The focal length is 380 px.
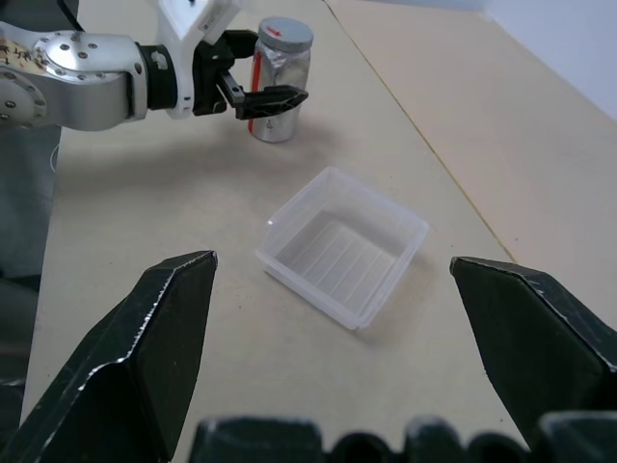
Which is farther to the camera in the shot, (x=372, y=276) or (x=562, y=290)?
(x=372, y=276)

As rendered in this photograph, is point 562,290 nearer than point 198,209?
Yes

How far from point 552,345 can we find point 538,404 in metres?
0.013

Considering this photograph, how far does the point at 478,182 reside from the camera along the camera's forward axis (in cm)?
41.7

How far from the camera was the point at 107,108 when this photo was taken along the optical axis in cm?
26.9

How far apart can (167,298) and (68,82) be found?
243 millimetres

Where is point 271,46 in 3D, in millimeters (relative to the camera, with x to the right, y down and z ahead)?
(-28, -157, 323)

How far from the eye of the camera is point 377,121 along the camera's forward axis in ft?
1.499

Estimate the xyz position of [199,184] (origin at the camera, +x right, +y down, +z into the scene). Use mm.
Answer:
(-91, -40, 331)

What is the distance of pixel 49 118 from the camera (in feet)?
0.862

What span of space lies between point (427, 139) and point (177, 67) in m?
0.299

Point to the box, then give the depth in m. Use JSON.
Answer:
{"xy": [342, 246], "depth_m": 0.322}

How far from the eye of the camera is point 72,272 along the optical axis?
25.6 cm

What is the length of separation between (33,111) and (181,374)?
10.36 inches

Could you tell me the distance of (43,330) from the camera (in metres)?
0.229

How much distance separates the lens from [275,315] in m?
0.268

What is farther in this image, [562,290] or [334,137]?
[334,137]

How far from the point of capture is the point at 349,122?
0.443 m
